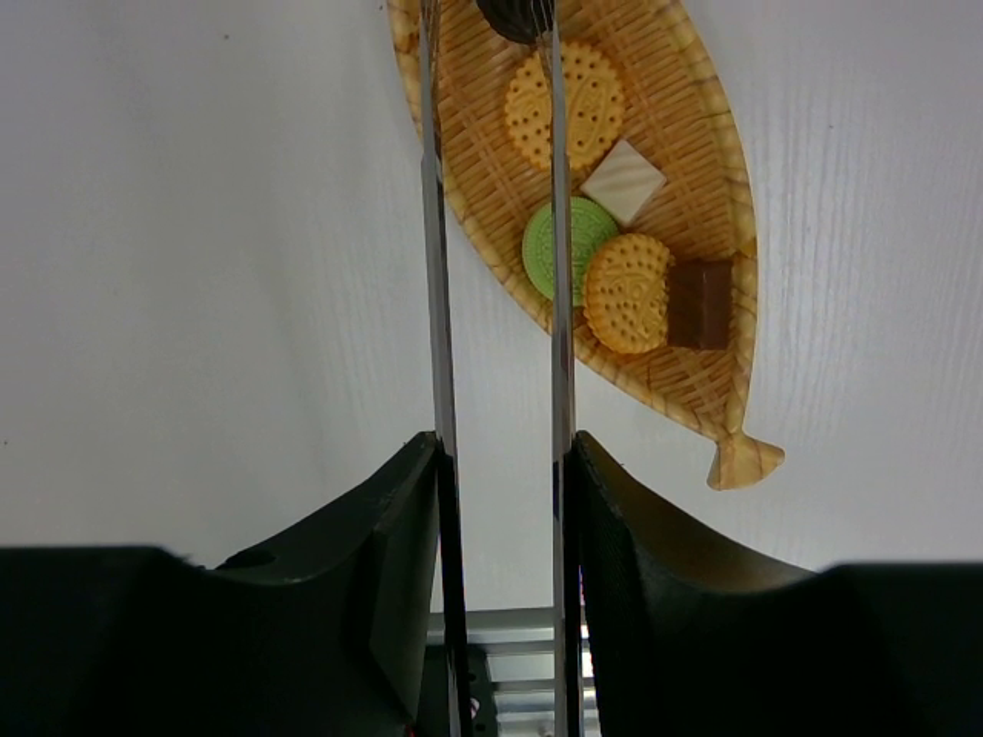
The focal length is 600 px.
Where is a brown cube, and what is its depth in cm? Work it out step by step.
Location: (698, 283)
Opposite edges: (700, 261), (700, 349)
Span in pixels = 349 - 261 = 88 px
Actual span ≈ 3.5 cm
Depth = focal length × actual span / span in pixels = 600 × 3.5 / 88 = 23.9 cm
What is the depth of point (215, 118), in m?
0.258
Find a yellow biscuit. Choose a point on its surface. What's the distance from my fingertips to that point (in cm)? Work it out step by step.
Where the fingertips would meet: at (503, 446), depth ≈ 14.9 cm
Yellow biscuit: at (625, 295), depth ≈ 24.0 cm
Forward = object depth - fingertip depth = 24.0 - 14.9 = 9.1 cm
Right of the fingertips ≈ 5.0 cm
Down from the fingertips ≈ -4.9 cm
Distance = √(forward² + right² + down²) = √(9.1² + 5.0² + (-4.9)²) = 11.5 cm
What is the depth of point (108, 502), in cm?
33.1
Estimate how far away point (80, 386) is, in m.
0.307
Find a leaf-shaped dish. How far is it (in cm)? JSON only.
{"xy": [678, 114], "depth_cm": 22.9}
